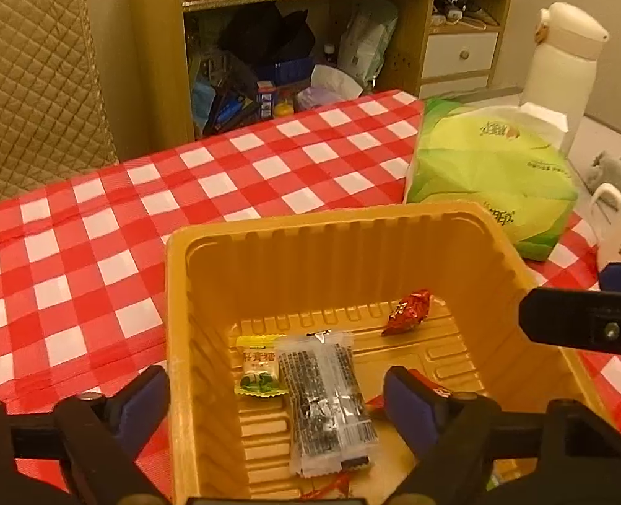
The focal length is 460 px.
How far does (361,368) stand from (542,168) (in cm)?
20.3

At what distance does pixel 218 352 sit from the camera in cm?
26.4

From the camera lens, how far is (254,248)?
28.0 centimetres

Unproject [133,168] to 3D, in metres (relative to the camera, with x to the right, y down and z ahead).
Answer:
(-0.173, -0.084, 0.424)

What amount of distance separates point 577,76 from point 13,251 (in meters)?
0.532

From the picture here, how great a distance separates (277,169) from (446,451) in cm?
37.8

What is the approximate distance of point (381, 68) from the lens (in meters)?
1.150

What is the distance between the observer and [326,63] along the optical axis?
118.8 centimetres

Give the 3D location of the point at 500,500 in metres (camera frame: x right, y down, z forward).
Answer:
(0.029, 0.037, 0.058)

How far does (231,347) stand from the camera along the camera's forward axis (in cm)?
29.2

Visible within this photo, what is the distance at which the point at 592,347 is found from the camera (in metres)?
0.122

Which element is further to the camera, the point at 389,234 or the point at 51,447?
the point at 389,234

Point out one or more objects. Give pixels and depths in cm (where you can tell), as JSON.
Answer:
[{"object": "green-and-yellow sweet", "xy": [260, 365], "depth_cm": 26.9}, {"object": "clear sachet", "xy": [328, 409]}]

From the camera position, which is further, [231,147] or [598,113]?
[598,113]

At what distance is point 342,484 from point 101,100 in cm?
92.7

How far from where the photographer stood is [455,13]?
1.075 meters

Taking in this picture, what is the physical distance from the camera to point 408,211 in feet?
0.980

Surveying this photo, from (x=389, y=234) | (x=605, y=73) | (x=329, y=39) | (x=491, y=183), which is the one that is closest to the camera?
(x=389, y=234)
